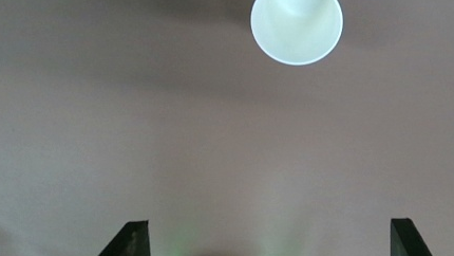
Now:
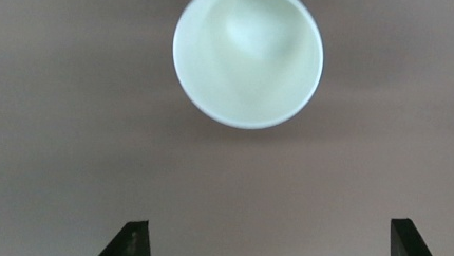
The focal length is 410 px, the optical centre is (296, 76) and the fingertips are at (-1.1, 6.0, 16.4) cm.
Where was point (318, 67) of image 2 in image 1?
[338, 32]
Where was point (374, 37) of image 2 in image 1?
[372, 14]
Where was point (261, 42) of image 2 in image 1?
[295, 7]
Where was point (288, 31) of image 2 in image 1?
[315, 2]
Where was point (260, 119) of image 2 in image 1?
[295, 59]
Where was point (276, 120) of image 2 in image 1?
[305, 62]
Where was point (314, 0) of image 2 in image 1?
out of view
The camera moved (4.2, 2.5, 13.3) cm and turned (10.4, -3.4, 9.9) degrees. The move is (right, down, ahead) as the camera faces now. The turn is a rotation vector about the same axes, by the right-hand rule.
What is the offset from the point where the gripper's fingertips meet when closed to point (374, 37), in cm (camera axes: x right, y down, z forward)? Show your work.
Same point in image 1: (372, 14)
Lens distortion: small
Corrected for the turn = (372, 14) rotated by (-10.4, 3.4, -9.9) degrees = (391, 74)
Disparity in y = 74 - 37 = 37 px
Pixels from centre = 74 - 76 = -2 px
Depth = (focal length × move down - pixels from centre × move ahead) / disparity = (410 × 2.5 - (-2) × 13.3) / 37 = (1025 - (-26.6)) / 37 = 1051.6 / 37 = 28.4 cm
Right of the camera = (x - centre x) × depth / focal length = (374 - 296) × 28.4 / 410 = 5.4 cm
Down from the camera = (y - centre y) × depth / focal length = (37 - 76) × 28.4 / 410 = -2.7 cm
Offset = (right, down, depth) - fingertips = (5.4, -2.7, 28.4) - (-1.1, 6.0, 16.4) = (6.5, -8.7, 12.0) cm
Is that point where the fingertips would close? no
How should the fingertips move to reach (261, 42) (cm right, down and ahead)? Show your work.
Same point in image 1: (295, 7)
Lens distortion: small
Corrected for the turn = (295, 7) rotated by (-10.4, 3.4, -9.9) degrees = (314, 81)
Disparity in x = 314 - 261 = 53 px
Pixels from centre = 314 - 296 = 18 px
Depth = (focal length × move right - pixels from centre × move ahead) / disparity = (410 × 4.2 - 18 × 13.3) / 53 = (1722 - 239.4) / 53 = 1482.6 / 53 = 28.0 cm
Right of the camera = (x - centre x) × depth / focal length = (261 - 296) × 28.0 / 410 = -2.4 cm
Down from the camera = (y - centre y) × depth / focal length = (42 - 76) × 28.0 / 410 = -2.3 cm
Offset = (right, down, depth) - fingertips = (-2.4, -2.3, 28.0) - (-1.1, 6.0, 16.4) = (-1.3, -8.3, 11.6) cm
Is that point where the fingertips would close? no
